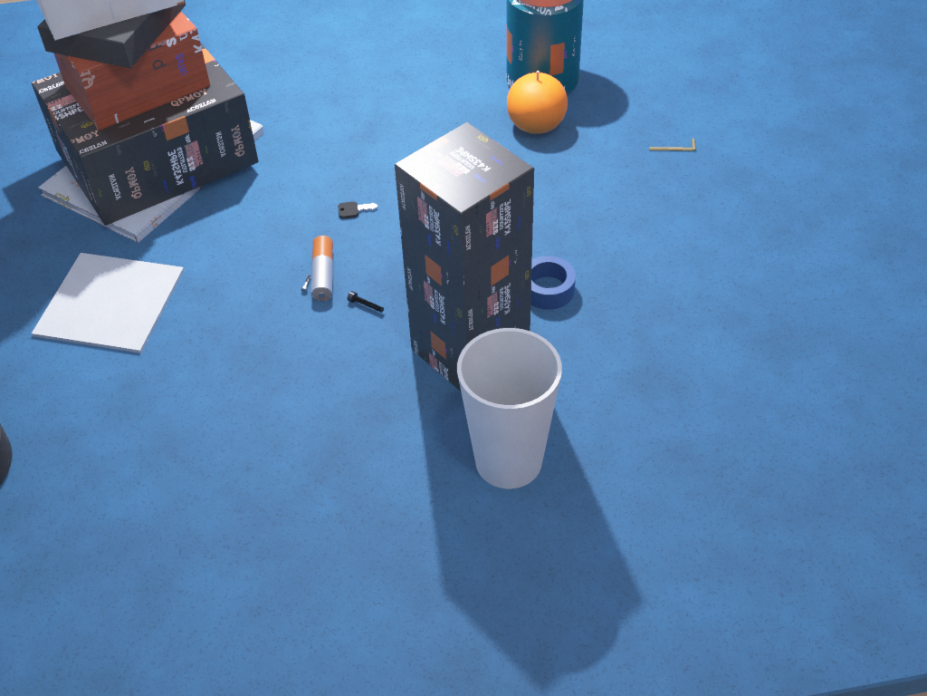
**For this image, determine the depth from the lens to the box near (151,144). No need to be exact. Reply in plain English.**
In camera coordinates, the box near (151,144) has a depth of 1044 mm.

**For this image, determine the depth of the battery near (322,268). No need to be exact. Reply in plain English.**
In camera coordinates, the battery near (322,268) has a depth of 1020 mm.

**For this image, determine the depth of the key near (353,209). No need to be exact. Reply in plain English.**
In camera coordinates, the key near (353,209) has a depth of 1090 mm.

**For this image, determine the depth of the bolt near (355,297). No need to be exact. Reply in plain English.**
In camera coordinates, the bolt near (355,297) has a depth of 1011 mm.

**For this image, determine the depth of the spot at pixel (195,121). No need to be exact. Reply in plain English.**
In camera coordinates, the spot at pixel (195,121) has a depth of 1055 mm.

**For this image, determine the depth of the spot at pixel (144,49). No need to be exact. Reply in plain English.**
In camera coordinates, the spot at pixel (144,49) has a depth of 999 mm.

